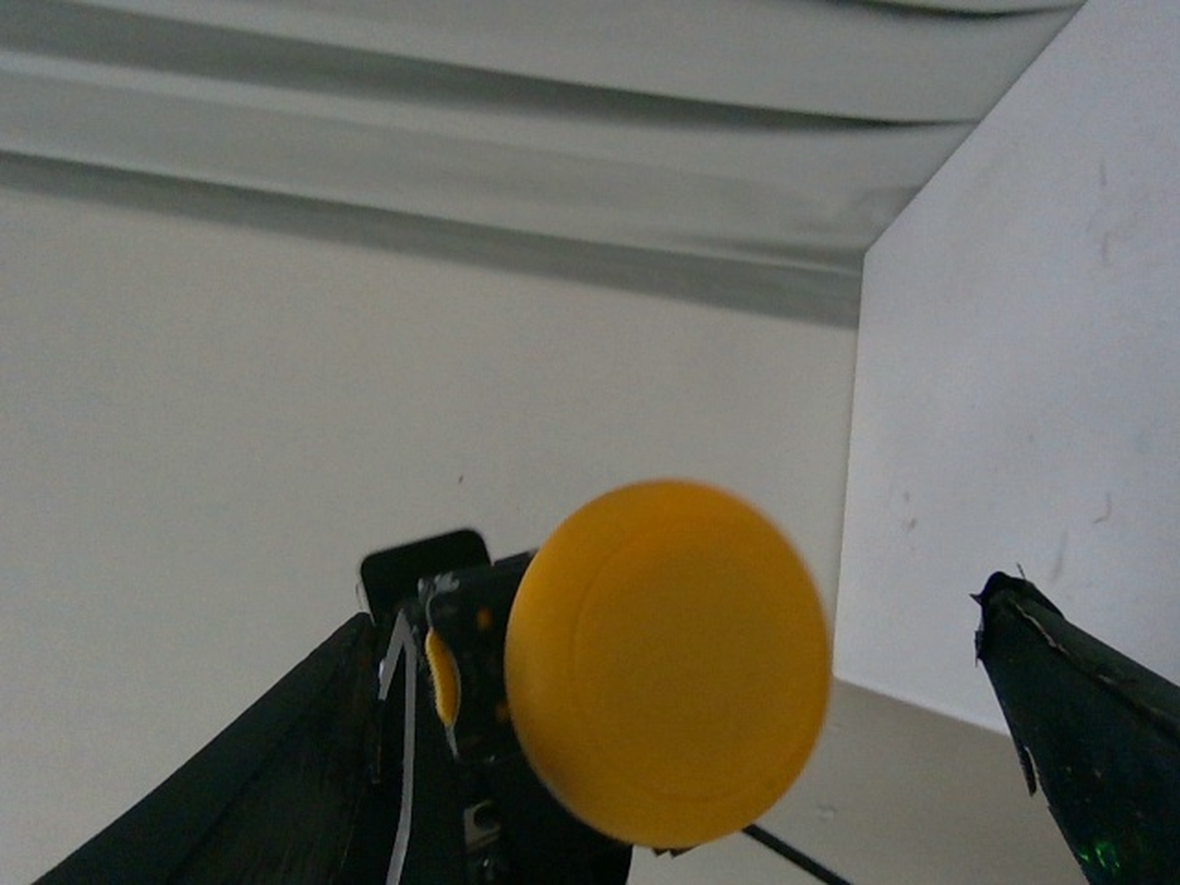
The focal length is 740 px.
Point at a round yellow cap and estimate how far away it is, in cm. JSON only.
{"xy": [664, 653], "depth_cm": 8.0}
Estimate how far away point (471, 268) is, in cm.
83.0
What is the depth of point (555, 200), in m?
0.763
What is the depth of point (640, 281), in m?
0.842
